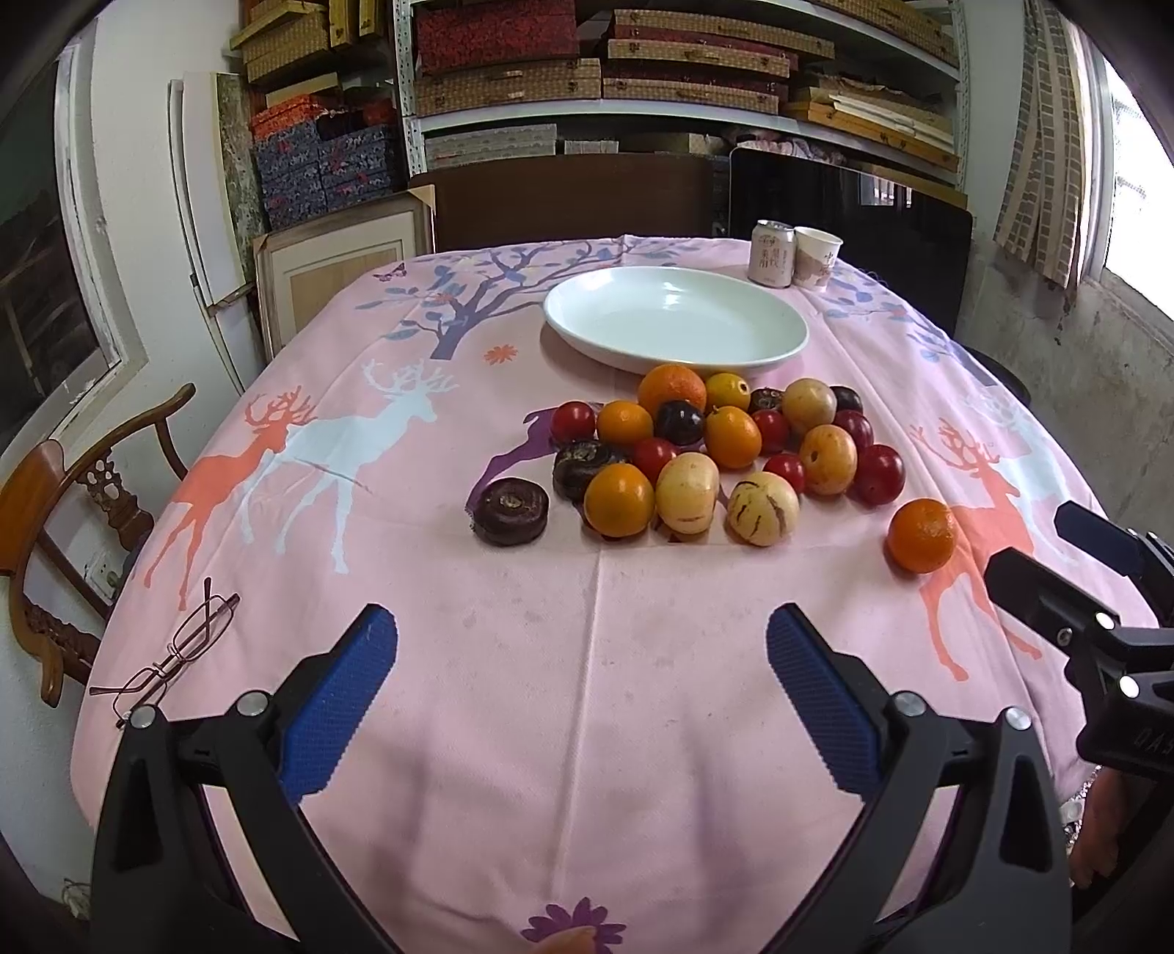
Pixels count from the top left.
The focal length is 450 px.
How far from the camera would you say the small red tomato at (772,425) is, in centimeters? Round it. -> Approximately 28 cm.
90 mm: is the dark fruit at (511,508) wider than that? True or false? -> false
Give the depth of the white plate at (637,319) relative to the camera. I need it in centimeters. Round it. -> Its depth is about 43 cm.
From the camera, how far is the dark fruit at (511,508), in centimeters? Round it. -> Roughly 24 cm from the viewpoint.
